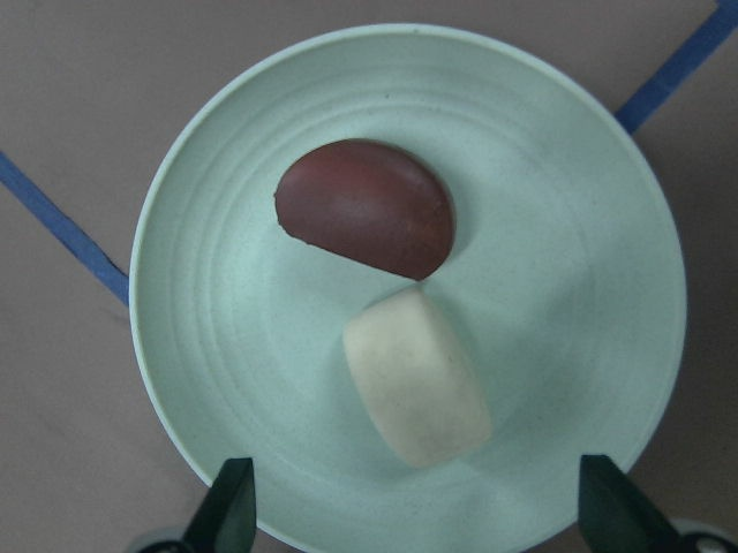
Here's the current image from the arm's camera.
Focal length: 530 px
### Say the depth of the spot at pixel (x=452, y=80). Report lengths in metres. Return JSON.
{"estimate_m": 0.19}

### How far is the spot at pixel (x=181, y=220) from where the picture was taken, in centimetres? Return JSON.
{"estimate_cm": 21}

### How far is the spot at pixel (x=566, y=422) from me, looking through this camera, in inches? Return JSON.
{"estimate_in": 8}

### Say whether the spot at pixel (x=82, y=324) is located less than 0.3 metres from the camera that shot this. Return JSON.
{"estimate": true}

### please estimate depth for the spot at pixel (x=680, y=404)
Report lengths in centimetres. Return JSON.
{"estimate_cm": 21}

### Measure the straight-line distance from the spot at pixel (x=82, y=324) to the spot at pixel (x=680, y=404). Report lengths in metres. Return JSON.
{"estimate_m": 0.25}

